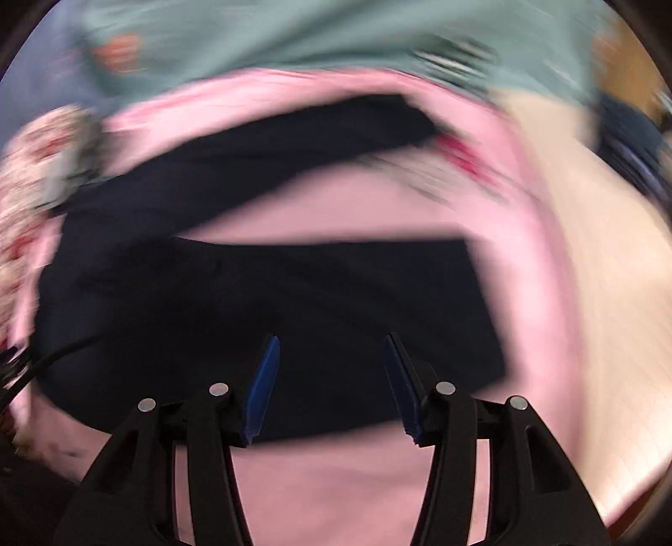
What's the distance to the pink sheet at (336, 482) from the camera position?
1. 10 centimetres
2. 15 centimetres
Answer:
2
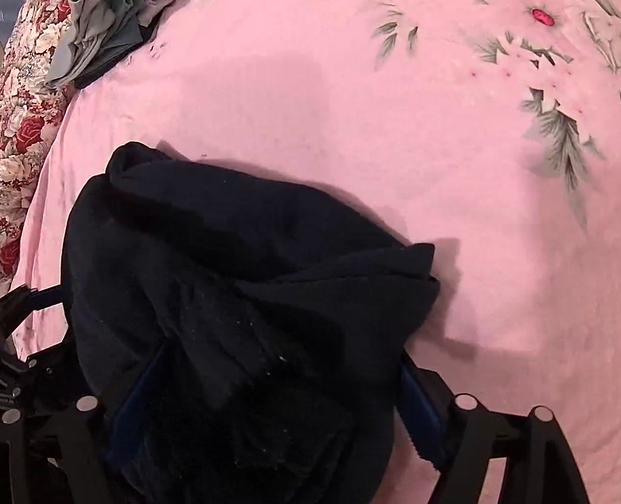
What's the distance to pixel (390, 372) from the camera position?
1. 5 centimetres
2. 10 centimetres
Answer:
2
